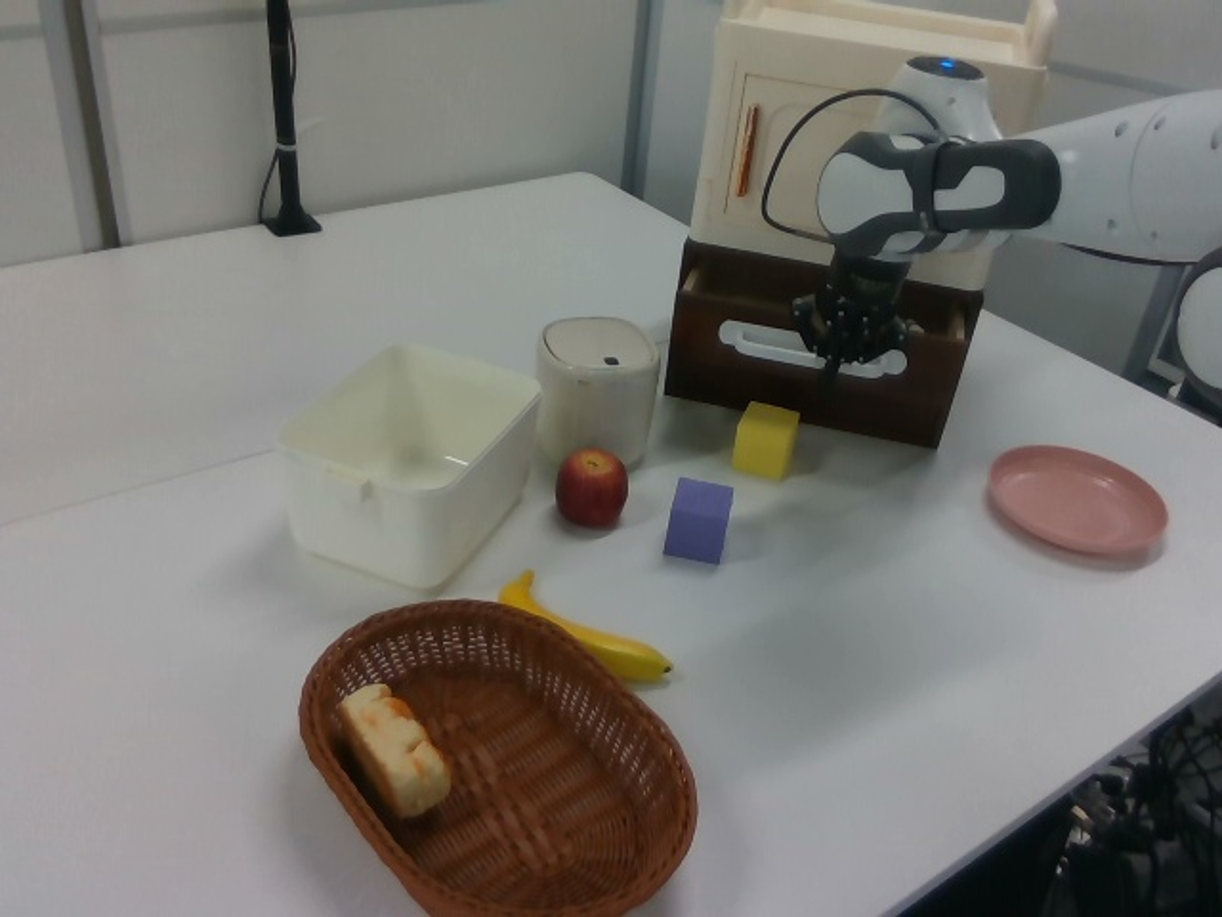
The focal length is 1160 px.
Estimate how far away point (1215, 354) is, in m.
0.639
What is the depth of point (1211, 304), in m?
0.638
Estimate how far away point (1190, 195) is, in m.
0.712
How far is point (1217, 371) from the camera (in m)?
0.642
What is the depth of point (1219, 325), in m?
0.633
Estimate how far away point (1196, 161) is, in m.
0.706
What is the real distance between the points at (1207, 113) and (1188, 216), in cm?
6.2
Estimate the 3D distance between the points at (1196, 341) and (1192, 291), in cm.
3.1
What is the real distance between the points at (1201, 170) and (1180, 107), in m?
0.059
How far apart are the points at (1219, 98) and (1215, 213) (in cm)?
7.6
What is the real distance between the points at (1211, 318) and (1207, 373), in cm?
3.3
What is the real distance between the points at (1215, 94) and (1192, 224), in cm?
8.4
